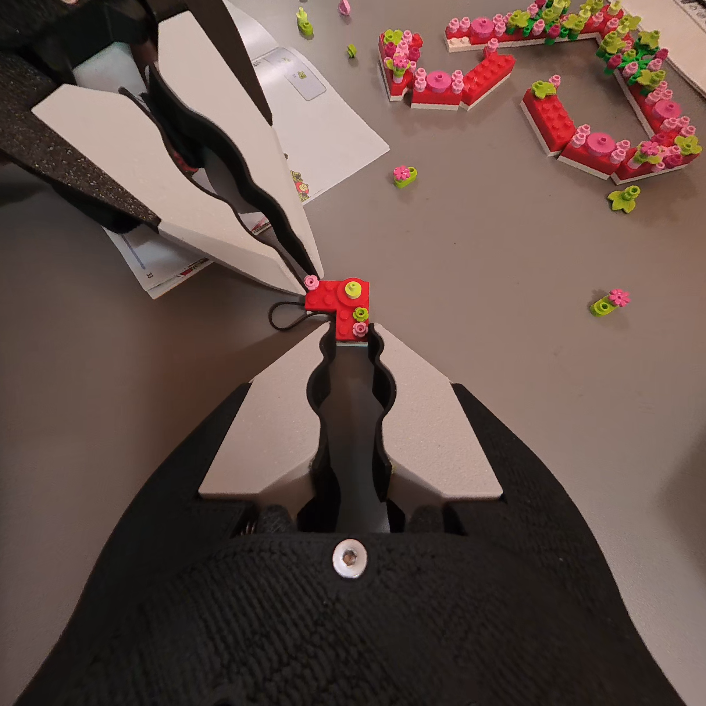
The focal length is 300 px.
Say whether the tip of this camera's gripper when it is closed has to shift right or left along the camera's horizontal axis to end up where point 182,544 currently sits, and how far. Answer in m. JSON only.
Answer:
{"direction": "left", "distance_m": 0.032}

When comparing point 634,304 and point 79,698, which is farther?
point 634,304

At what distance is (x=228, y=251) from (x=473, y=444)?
0.373 feet

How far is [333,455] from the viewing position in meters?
0.138

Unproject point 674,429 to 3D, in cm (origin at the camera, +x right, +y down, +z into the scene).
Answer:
(15.5, 3.7, 14.3)

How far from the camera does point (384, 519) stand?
13.1 centimetres

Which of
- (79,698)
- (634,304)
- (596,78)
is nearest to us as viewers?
(79,698)

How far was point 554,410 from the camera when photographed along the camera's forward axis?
14.5 centimetres

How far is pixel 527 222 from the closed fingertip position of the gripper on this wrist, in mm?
125

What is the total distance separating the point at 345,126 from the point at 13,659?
1.011ft

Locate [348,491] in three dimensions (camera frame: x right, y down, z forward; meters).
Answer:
(-0.002, 0.063, 0.134)

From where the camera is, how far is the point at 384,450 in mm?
73

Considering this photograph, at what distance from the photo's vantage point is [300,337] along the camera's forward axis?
155 millimetres

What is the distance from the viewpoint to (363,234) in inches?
6.83

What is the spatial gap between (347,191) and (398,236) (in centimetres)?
4.4

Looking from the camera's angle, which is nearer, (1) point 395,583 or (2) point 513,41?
(1) point 395,583

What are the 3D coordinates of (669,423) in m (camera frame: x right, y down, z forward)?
(0.153, 0.034, 0.144)

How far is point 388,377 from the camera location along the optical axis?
0.099m

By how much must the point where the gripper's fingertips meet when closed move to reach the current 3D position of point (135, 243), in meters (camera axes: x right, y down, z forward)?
(-0.123, -0.048, 0.015)

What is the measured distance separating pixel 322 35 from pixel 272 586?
32.8 centimetres

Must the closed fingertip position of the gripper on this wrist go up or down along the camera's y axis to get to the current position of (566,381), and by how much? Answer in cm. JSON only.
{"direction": "down", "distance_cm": 2.8}

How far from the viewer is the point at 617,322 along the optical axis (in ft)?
0.521

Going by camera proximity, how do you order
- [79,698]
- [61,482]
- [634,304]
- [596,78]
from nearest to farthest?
1. [79,698]
2. [61,482]
3. [634,304]
4. [596,78]

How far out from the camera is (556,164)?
0.190 metres

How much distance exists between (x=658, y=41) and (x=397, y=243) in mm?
271

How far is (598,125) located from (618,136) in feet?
0.048

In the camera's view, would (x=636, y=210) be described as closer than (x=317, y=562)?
No
